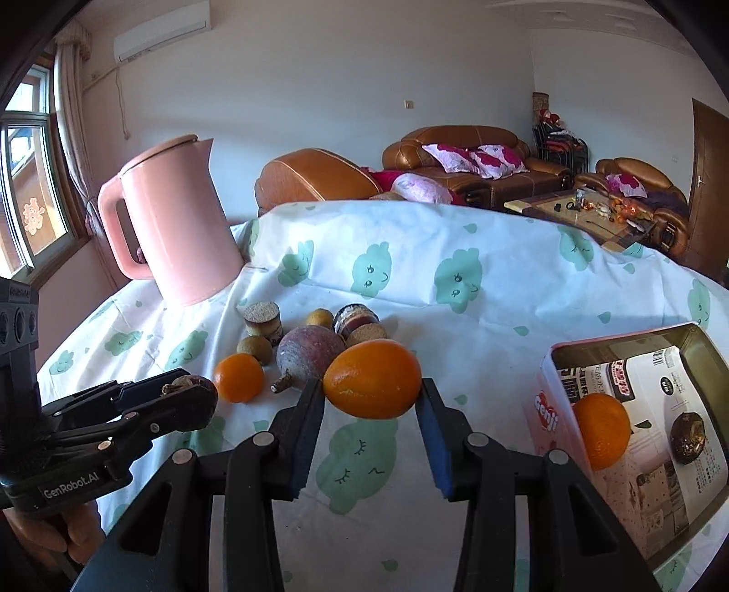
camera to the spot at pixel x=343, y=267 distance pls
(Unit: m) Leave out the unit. 0.30
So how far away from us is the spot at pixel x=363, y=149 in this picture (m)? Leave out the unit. 2.24
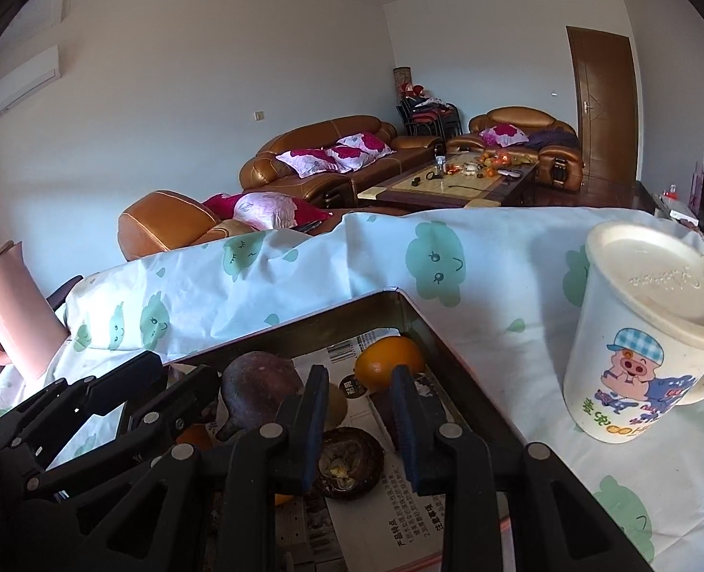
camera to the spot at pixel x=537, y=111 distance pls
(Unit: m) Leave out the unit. 2.62
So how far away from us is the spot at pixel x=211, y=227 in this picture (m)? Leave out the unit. 1.11
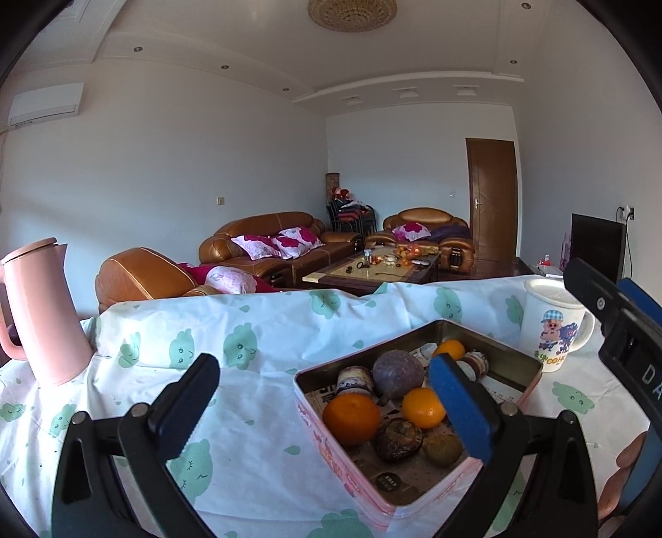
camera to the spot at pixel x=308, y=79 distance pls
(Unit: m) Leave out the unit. 2.74
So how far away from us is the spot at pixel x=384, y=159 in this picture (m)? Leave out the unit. 4.00
